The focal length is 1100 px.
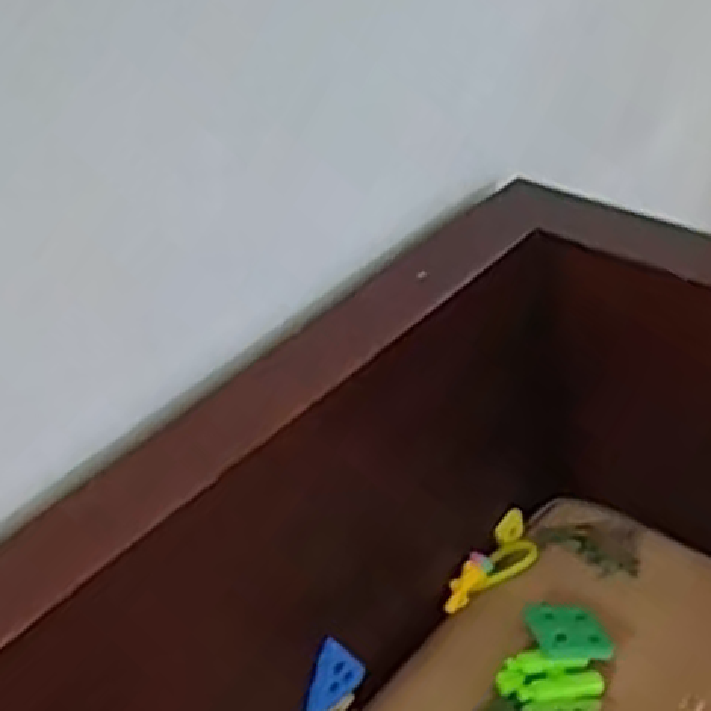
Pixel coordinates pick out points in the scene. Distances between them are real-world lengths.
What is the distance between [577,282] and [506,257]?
0.071 metres

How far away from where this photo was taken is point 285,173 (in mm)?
800

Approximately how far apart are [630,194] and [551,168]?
149mm

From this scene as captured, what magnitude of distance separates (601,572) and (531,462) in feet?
0.328

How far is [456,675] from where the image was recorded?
31.67 inches

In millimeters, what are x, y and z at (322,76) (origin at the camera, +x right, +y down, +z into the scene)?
(-23, -202, 788)

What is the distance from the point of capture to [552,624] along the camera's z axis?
823 millimetres

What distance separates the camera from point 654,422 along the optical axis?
90.7cm

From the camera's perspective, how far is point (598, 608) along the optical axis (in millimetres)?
844

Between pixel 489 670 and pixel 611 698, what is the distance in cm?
8.5

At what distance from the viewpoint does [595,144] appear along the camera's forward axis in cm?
108.3

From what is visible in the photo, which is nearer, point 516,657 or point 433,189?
point 516,657

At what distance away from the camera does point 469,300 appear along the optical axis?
799 mm

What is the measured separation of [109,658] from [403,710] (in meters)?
0.253

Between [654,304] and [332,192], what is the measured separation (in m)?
0.268

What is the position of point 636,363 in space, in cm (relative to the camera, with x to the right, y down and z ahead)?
(22.6, 0.6, 89.8)

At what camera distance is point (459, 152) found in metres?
0.953

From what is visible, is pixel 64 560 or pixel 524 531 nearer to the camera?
pixel 64 560

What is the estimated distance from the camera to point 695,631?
0.824 m

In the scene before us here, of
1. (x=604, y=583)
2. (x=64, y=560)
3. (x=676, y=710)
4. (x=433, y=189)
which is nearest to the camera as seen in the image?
(x=64, y=560)

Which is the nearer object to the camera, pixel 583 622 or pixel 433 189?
pixel 583 622

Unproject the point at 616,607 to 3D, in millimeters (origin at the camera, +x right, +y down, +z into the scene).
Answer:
(194, 187, 843)

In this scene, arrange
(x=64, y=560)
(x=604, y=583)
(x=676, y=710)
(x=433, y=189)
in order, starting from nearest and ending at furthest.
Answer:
(x=64, y=560)
(x=676, y=710)
(x=604, y=583)
(x=433, y=189)
